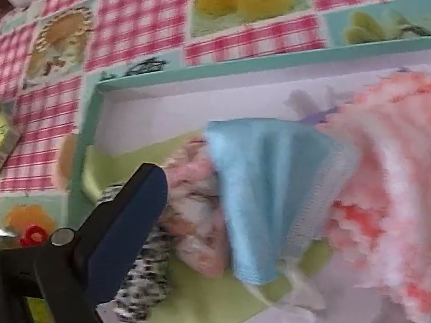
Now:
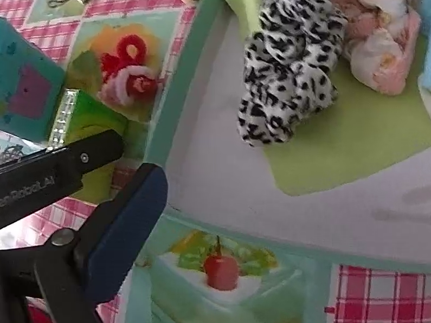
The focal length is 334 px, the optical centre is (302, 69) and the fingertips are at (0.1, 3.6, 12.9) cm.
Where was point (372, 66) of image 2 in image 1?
[194, 260]
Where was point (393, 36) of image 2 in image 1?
[202, 238]
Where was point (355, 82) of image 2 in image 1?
[188, 267]
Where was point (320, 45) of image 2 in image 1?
[143, 260]
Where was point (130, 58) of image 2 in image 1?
[36, 243]
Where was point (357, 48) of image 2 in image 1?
[180, 245]
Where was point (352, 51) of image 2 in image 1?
[178, 246]
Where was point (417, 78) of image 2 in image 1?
[230, 269]
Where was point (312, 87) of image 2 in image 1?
[143, 293]
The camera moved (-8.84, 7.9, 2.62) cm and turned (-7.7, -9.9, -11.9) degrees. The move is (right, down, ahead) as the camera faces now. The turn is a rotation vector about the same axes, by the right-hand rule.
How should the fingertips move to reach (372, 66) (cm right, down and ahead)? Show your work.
Same point in image 1: (194, 260)
Lens distortion: too large to triangulate
Depth: about 16.4 cm
Right of the camera = (x - centre x) * depth / focal length = (372 - 302) * 16.4 / 334 = 3.4 cm
Down from the camera = (y - centre y) * depth / focal length = (66 - 69) * 16.4 / 334 = -0.1 cm
Offset = (right, down, depth) - fingertips = (3.4, -0.1, 16.4) - (0.1, 3.6, 12.9) = (3.3, -3.7, 3.5) cm
Would the fingertips close on that exact spot? no
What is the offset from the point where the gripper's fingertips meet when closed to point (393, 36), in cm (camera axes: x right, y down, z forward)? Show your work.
Same point in image 1: (202, 238)
Lens distortion: too large to triangulate
Depth: about 16.2 cm
Right of the camera = (x - centre x) * depth / focal length = (393 - 302) * 16.2 / 334 = 4.4 cm
Down from the camera = (y - centre y) * depth / focal length = (36 - 69) * 16.2 / 334 = -1.6 cm
Offset = (right, down, depth) - fingertips = (4.4, -1.6, 16.2) - (0.1, 3.6, 12.9) = (4.3, -5.2, 3.3) cm
Would the fingertips close on that exact spot? no
